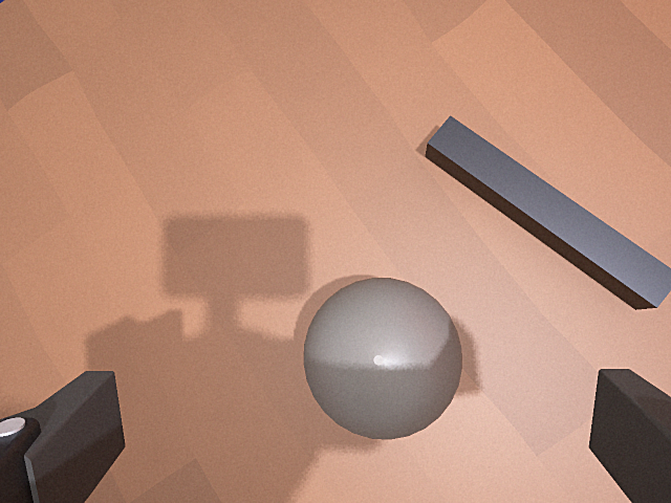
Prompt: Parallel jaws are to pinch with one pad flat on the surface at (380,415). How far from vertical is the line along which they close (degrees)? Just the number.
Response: 37

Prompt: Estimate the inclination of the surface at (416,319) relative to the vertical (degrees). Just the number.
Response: 53

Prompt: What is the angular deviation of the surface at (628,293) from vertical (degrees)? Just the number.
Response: 1

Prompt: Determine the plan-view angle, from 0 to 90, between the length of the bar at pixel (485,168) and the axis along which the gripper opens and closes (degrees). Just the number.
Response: 41

